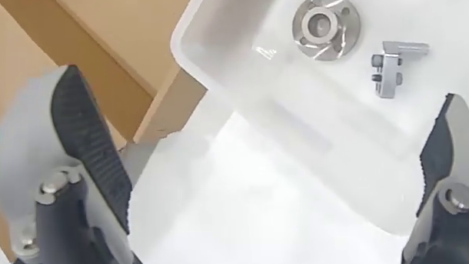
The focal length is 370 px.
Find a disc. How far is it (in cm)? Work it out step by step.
Location: (327, 27)
Endpoints: (296, 11), (356, 42)
Size in the image = sqrt((356 - 296)^2 + (42 - 11)^2) = 68 px
Real size ≈ 5.3 cm
Depth = focal length * real size / size in the image = 370 * 5.3 / 68 = 28.8 cm
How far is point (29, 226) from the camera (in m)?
0.085
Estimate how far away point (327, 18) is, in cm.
29.0
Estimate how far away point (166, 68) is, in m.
0.365
